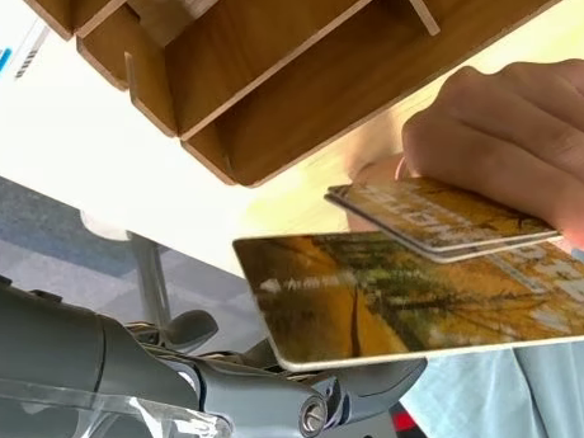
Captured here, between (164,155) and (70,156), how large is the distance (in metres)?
0.07

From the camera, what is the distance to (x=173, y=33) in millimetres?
253

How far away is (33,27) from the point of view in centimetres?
29.1

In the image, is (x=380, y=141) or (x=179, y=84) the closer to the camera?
(x=179, y=84)

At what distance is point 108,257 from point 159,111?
179.0 cm

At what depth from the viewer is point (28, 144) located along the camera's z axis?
0.36 meters

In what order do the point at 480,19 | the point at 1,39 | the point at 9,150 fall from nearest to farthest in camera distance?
the point at 480,19 → the point at 1,39 → the point at 9,150

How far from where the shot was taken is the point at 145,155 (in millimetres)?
408

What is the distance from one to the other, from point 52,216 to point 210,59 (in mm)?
1575

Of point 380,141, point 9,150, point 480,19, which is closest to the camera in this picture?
point 480,19

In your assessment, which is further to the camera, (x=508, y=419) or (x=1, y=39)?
(x=508, y=419)

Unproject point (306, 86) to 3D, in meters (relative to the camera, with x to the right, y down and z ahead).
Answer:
(0.006, -0.056, 0.233)

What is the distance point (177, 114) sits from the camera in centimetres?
22.9

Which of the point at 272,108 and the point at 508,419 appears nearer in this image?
the point at 272,108

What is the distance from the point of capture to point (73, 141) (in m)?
0.37

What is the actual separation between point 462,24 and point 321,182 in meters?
0.31

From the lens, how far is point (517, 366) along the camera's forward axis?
0.45m

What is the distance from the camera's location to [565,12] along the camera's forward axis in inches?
16.10

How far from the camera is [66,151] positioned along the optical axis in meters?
0.38

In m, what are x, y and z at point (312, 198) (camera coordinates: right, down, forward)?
(0.020, -0.020, 0.534)

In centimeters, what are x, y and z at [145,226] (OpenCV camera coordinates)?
(-13.2, 0.7, 48.6)

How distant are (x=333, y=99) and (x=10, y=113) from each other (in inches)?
8.89

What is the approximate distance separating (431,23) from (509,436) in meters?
0.34
